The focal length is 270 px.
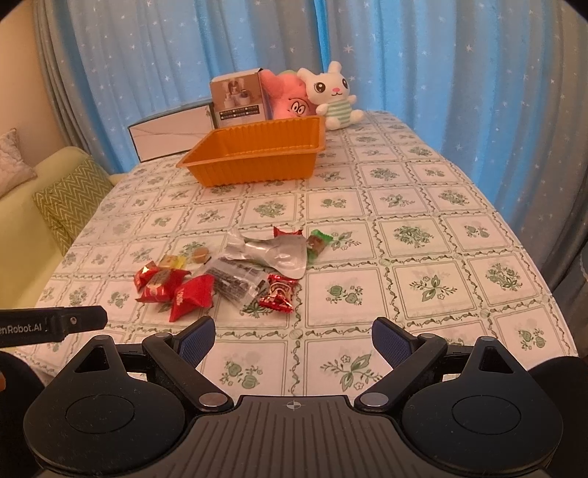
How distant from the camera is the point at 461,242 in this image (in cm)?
32.0

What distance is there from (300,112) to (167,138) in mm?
382

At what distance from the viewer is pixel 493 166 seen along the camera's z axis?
82.4cm

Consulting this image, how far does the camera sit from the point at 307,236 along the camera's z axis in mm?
370

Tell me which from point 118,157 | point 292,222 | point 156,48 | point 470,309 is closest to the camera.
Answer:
point 470,309

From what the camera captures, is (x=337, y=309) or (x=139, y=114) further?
(x=139, y=114)

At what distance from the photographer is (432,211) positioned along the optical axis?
374 mm

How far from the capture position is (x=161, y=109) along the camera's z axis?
100.8 centimetres

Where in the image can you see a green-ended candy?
[319,243]

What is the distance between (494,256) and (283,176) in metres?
0.367

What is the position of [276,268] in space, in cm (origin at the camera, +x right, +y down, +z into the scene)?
(-2.0, 1.6, 32.3)

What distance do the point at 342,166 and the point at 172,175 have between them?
391 millimetres

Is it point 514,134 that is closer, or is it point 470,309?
point 470,309

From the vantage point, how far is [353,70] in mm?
718

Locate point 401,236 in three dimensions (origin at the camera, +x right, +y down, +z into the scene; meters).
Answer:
(0.143, -0.023, 0.345)

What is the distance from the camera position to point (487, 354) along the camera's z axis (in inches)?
2.73

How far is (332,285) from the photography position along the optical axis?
30.4 cm
